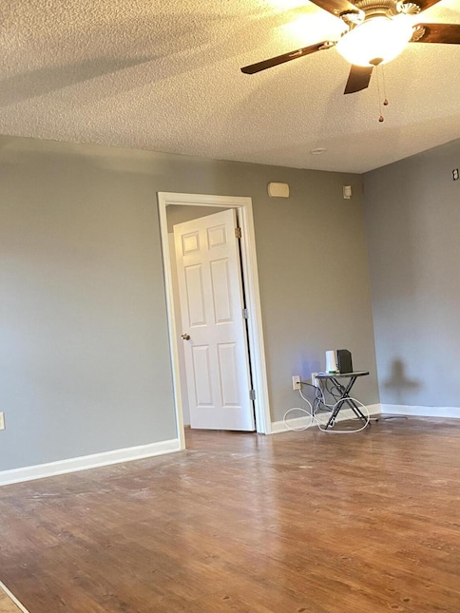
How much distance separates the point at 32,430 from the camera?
4112 mm

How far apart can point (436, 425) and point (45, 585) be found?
3620mm

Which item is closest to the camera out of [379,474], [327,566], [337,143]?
[327,566]

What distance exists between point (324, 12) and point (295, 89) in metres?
0.88

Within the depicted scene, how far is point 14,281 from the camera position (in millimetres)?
4155

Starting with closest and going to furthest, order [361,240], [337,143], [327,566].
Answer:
1. [327,566]
2. [337,143]
3. [361,240]

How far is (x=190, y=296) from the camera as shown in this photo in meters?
5.89

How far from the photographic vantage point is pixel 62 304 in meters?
4.33

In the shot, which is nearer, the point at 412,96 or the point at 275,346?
the point at 412,96

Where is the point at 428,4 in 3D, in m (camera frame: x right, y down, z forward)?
(0.78, -1.18, 2.47)

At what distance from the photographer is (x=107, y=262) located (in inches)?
179

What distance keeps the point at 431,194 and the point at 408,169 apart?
0.36 m

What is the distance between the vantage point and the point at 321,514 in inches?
107

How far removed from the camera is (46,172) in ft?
14.3

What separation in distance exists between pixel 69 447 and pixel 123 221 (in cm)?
171

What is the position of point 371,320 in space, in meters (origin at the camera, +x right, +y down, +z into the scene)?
(1.39, 0.14, 5.99)

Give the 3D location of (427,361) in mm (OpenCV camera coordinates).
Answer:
(1785, 501, 5487)

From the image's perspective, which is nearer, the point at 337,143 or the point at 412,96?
the point at 412,96

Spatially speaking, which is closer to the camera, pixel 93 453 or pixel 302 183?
pixel 93 453

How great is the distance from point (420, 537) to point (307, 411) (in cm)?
313

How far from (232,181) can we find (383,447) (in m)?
2.52

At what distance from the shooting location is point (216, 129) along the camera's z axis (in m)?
4.42

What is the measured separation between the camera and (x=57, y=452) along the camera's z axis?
419 centimetres
